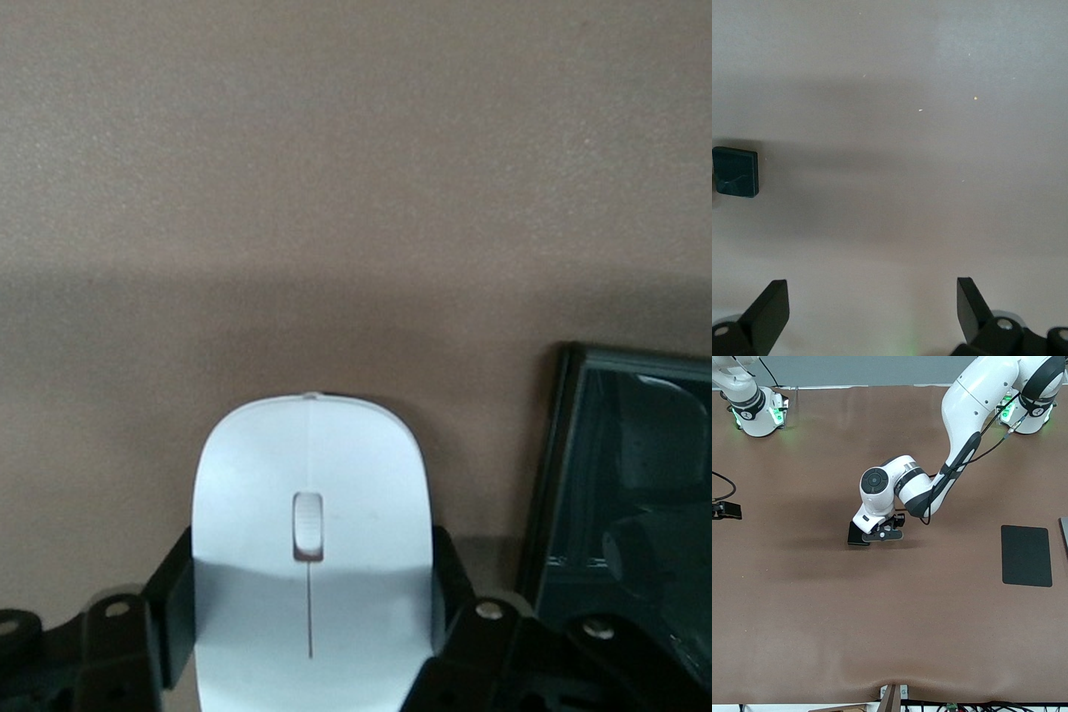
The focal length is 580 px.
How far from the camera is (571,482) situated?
0.127 m

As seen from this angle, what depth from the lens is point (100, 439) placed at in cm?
14.7

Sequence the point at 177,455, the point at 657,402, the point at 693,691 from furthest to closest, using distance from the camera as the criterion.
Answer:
the point at 177,455 > the point at 657,402 > the point at 693,691

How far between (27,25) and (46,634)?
0.435ft

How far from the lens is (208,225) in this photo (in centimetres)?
13.7

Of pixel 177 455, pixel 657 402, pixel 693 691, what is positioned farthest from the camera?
pixel 177 455

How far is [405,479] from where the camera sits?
134 mm

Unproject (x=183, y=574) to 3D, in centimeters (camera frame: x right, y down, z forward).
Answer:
(-4.0, 5.0, 13.0)

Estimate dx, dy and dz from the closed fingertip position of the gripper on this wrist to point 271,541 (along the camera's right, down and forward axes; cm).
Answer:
(-0.9, -2.1, -3.0)

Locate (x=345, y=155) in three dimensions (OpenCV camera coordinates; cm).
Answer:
(-0.3, -4.6, 13.3)

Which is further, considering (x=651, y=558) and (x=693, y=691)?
(x=651, y=558)

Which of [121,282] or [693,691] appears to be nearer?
[693,691]

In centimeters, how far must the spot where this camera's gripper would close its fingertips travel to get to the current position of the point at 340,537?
3.9

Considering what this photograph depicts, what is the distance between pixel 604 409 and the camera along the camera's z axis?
0.408 feet

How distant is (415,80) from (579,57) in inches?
1.44

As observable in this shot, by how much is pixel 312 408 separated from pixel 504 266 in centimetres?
5.6

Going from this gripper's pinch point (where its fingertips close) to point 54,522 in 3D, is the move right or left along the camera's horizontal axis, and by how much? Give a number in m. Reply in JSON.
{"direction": "left", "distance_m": 0.070}

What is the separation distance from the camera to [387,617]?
132 millimetres

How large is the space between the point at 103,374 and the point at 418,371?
7.9cm

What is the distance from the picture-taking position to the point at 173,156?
0.135 metres

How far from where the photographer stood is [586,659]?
0.336 feet

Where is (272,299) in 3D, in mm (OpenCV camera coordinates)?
(-20, -14, 139)

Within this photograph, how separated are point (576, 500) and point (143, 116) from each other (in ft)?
0.435

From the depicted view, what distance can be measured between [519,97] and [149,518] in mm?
138

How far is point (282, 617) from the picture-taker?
133 millimetres

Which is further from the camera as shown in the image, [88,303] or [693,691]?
[88,303]
